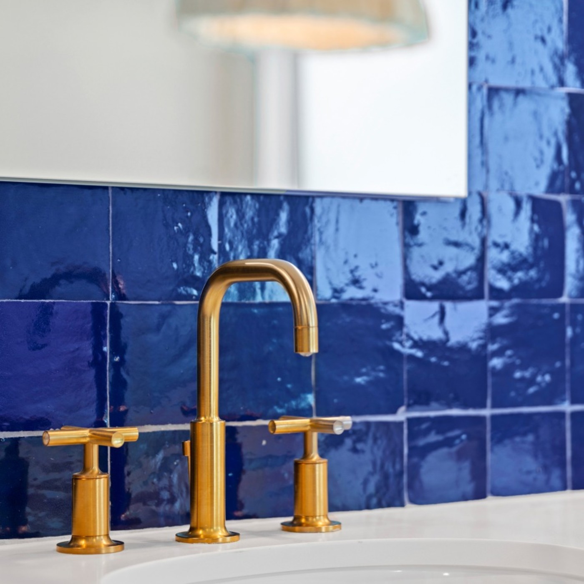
How far away from the viewer does the curved faucet neck sit? A rough figure will do. 1.14 m.
The faucet base located at (x=90, y=544) is how far from the camera? A rough figure will do. 1.09 m.
How big is the brass faucet spout located at (x=209, y=385) along its longest side? A rough figure will do. 0.23 m.
Report the longest visible dimension of the small gold lever located at (x=90, y=487). A rough figure will do. 0.09 m.
Looking at this picture, how long is the faucet base located at (x=90, y=544)? A rough figure will do. 0.05 m.
